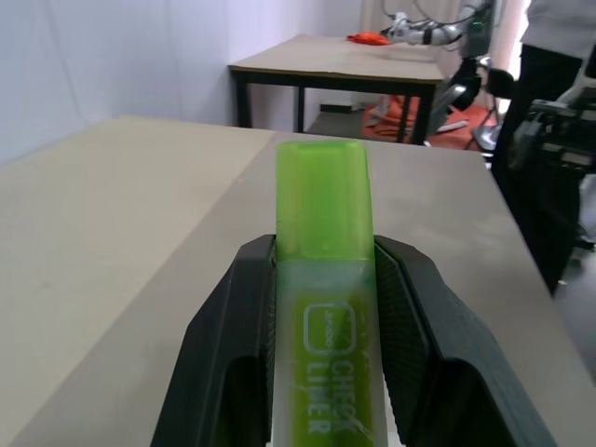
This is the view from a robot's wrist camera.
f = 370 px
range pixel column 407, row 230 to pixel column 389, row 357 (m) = 0.40
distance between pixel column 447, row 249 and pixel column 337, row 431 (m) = 0.38
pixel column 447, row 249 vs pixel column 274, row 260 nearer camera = pixel column 274, row 260
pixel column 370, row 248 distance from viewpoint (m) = 0.09
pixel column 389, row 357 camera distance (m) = 0.08
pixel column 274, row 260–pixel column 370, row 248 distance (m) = 0.02
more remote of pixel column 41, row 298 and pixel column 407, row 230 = pixel column 407, row 230
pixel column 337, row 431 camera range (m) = 0.08
